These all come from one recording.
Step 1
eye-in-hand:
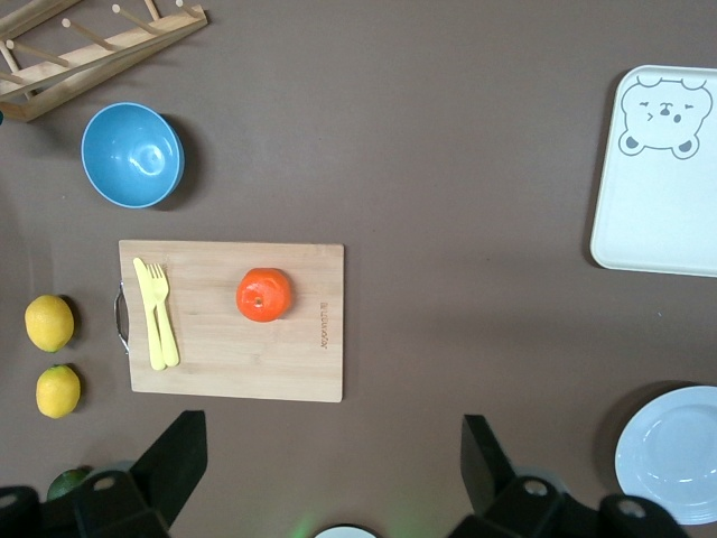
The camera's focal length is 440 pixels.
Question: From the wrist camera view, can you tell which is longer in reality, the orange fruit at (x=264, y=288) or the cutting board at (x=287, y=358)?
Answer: The cutting board.

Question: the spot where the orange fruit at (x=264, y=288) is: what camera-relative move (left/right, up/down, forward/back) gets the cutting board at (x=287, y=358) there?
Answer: Left: 1.6 centimetres / up: 10.6 centimetres / back: 7.5 centimetres.

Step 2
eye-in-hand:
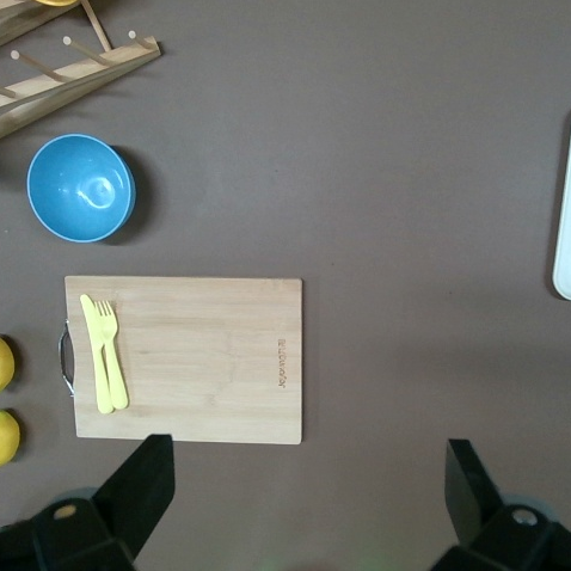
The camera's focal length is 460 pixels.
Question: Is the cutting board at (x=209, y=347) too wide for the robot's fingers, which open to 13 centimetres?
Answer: Yes.

